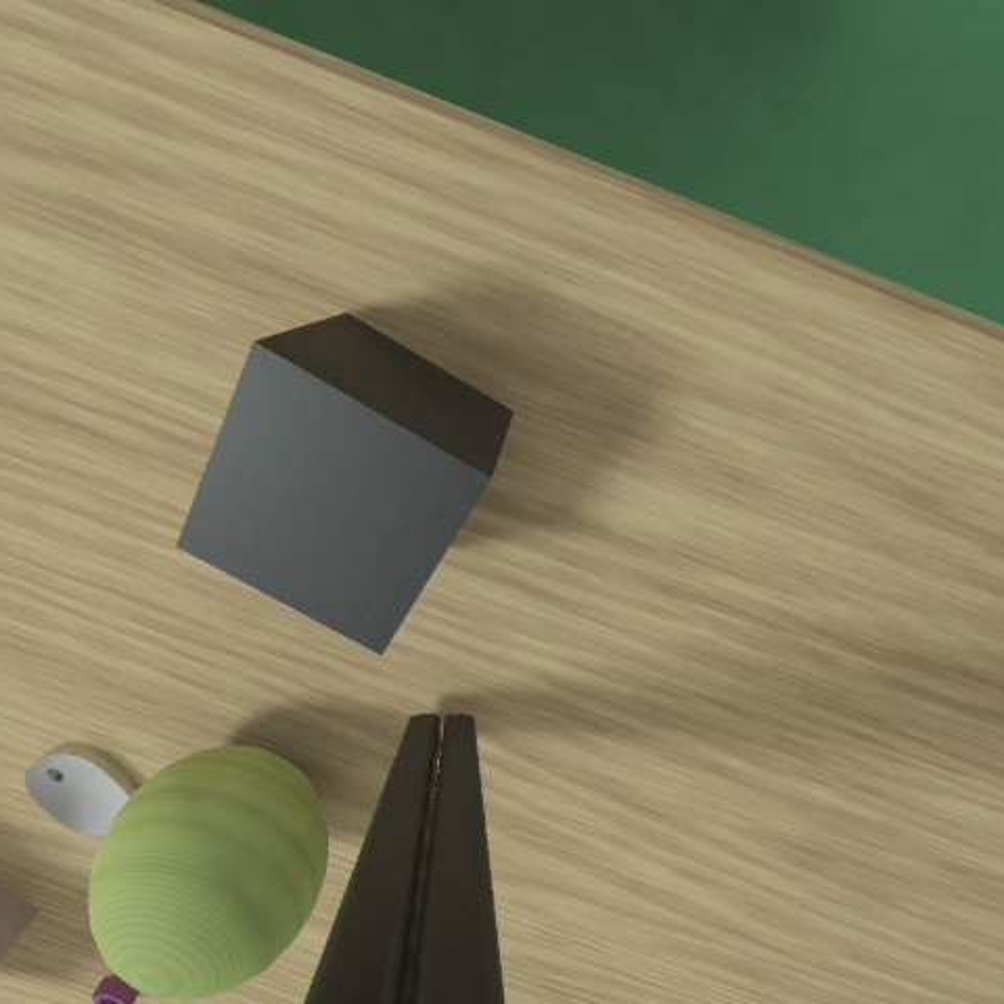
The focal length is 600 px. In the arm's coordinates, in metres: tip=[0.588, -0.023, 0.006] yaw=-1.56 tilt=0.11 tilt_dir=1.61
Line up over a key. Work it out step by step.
Key: at (80, 787)
Spot straight below the gripper: (446, 714)
Offset right in the picture ≈ -0.082 m
Offset up in the picture ≈ -0.027 m
Picture right, in the arm's axes = (cos(yaw), sin(yaw)) = (cos(-1.56), sin(-1.56)) = (0.011, -1.000)
Picture up, in the arm's axes = (-sin(yaw), cos(yaw)) = (1.000, 0.011)
Move = offset right × picture right + offset up × picture up = -0.082 × (0.011, -1.000) + (-0.027) × (1.000, 0.011) = (-0.028, 0.082) m
New position = tip + move = (0.588, -0.023) + (-0.028, 0.082) = (0.560, 0.059) m
Distance to move = √((-0.028)² + 0.082²) = 0.087 m
Lined up to begin with (within 0.02 m)? 0.087 ≥ 0.02, so no
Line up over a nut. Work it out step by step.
Nut: at (113, 992)
Spot straight below the gripper: (446, 714)
Offset right in the picture ≈ -0.095 m
Offset up in the picture ≈ -0.106 m
Picture right, in the arm's axes = (cos(yaw), sin(yaw)) = (cos(-1.56), sin(-1.56)) = (0.011, -1.000)
Picture up, in the arm's axes = (-sin(yaw), cos(yaw)) = (1.000, 0.011)
Move = offset right × picture right + offset up × picture up = -0.095 × (0.011, -1.000) + (-0.106) × (1.000, 0.011) = (-0.107, 0.094) m
New position = tip + move = (0.588, -0.023) + (-0.107, 0.094) = (0.481, 0.071) m
Distance to move = √((-0.107)² + 0.094²) = 0.142 m
Lined up to begin with (within 0.02 m)? 0.142 ≥ 0.02, so no
